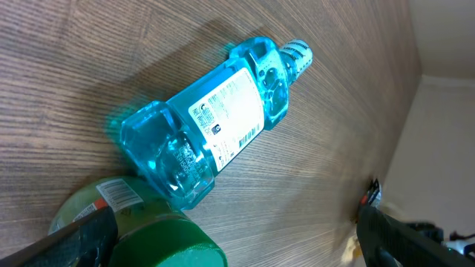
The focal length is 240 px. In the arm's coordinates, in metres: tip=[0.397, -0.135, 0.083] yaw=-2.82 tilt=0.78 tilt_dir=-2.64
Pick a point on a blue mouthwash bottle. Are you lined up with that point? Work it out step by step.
Blue mouthwash bottle: pixel (187, 133)
Going straight down, the gripper lands at: (157, 164)
Error right in the image ≈ 0.020 m
Error up in the image ≈ 0.015 m
Image right, in the arm's axes = (cos(yaw), sin(yaw)) = (cos(-2.82), sin(-2.82)) = (-0.949, -0.316)
Image up, in the arm's axes = (-sin(yaw), cos(yaw)) = (0.316, -0.949)
Move = error right · image right + error up · image up = 0.020 · (-0.949, -0.316) + 0.015 · (0.316, -0.949) = (-0.014, -0.021) m
New position = tip + move = (0.397, -0.135) + (-0.014, -0.021) = (0.383, -0.156) m
Distance to move = √((-0.014)² + (-0.021)²) = 0.025 m
Lined up (within 0.02 m)? 0.025 ≥ 0.02, so no
